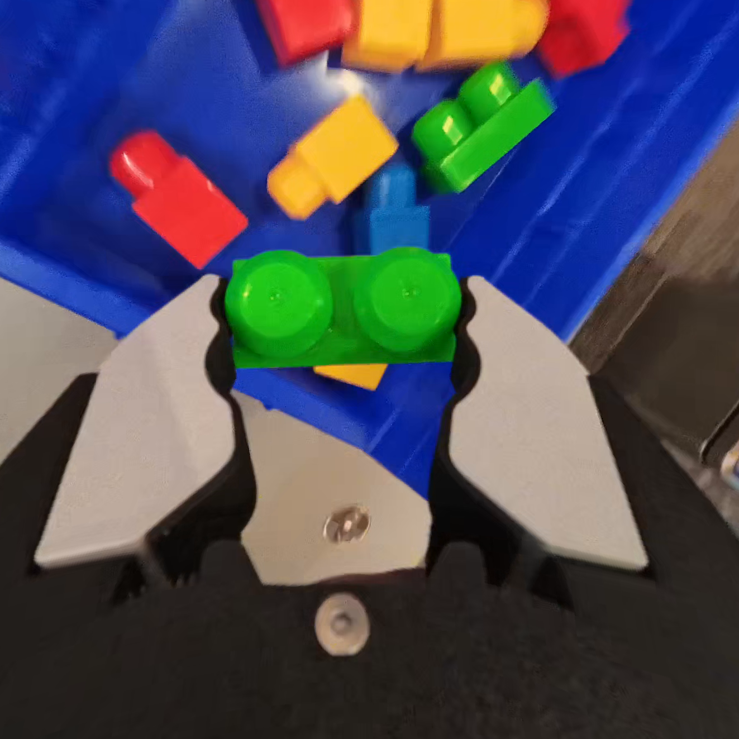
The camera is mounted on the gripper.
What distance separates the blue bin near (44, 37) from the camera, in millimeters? 116
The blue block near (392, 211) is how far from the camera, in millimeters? 211
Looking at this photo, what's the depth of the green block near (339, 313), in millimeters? 122
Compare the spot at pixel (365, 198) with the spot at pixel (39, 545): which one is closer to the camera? spot at pixel (39, 545)
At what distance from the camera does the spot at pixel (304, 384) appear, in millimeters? 228
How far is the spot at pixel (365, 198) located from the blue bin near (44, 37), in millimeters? 139
